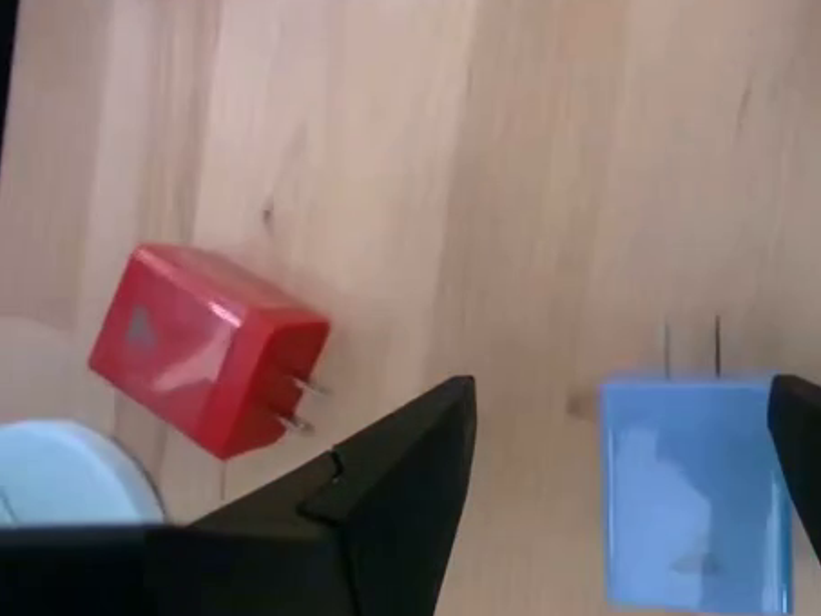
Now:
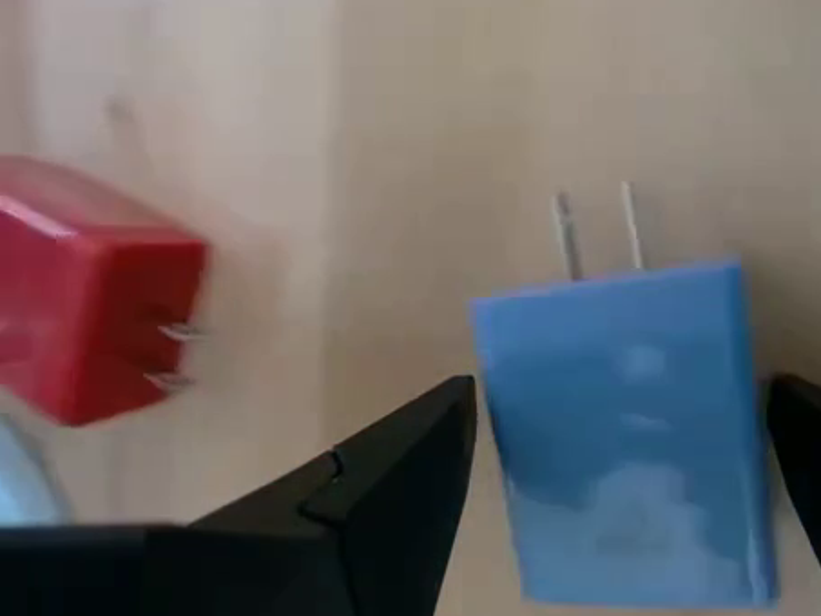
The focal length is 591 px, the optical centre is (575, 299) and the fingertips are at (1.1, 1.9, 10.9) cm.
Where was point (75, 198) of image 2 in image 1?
[240, 282]
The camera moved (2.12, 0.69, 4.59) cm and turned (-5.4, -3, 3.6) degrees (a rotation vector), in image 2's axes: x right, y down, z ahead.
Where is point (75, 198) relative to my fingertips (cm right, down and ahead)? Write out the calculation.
Match in image 1: (240, 282)
Lens distortion: small
Without the rotation = (240, 282) rotated by (5.4, 3, -3.6) degrees = (276, 247)
Parallax in x = 276 - 75 = 201 px
Pixels from centre = 276 - 575 = -299 px
Depth = (focal length * move right - pixels from centre * move ahead) / parallax = (591 * 2.12 - (-299) * 4.59) / 201 = (1252.92 - (-1372.41)) / 201 = 2625.33 / 201 = 13.1 cm
Right of the camera = (x - centre x) * depth / focal length = (75 - 575) * 13.1 / 591 = -11.1 cm
Down from the camera = (y - centre y) * depth / focal length = (198 - 299) * 13.1 / 591 = -2.2 cm
Offset = (right, down, depth) - fingertips = (-11.1, -2.2, 13.1) - (1.1, 1.9, 10.9) = (-12.2, -4.1, 2.2) cm
If I closed now, would that point be between the fingertips? no
